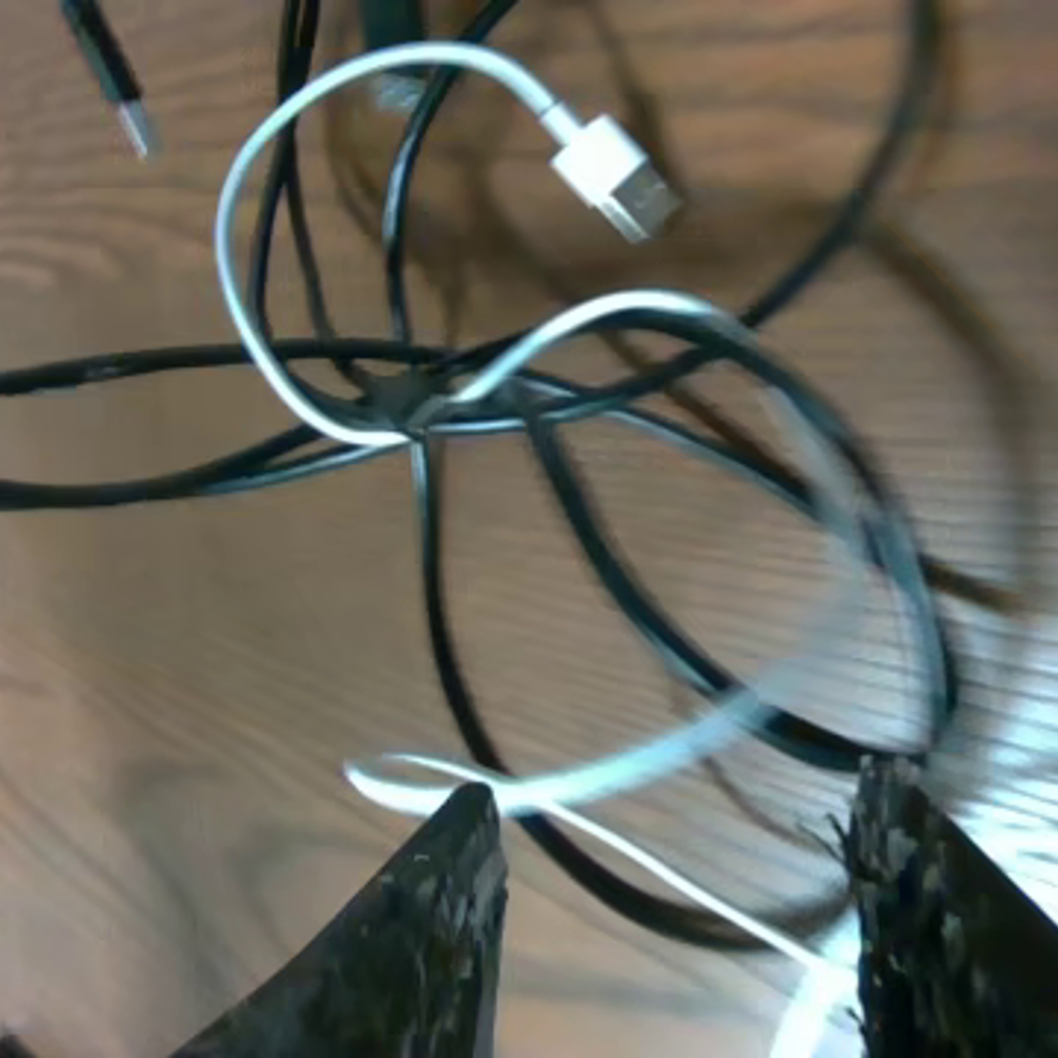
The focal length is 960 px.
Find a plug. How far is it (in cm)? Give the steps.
Pixel: (601, 163)
Edge pixels: (570, 131), (662, 222)
Size in the image = √((662 - 570)² + (222 - 131)²) = 129 px
Physical size ≈ 2.9 cm
Depth = focal length × physical size / size in the image = 960 × 2.9 / 129 = 21.6 cm
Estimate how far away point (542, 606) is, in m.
0.244
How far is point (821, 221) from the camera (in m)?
0.191
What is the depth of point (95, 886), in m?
0.416
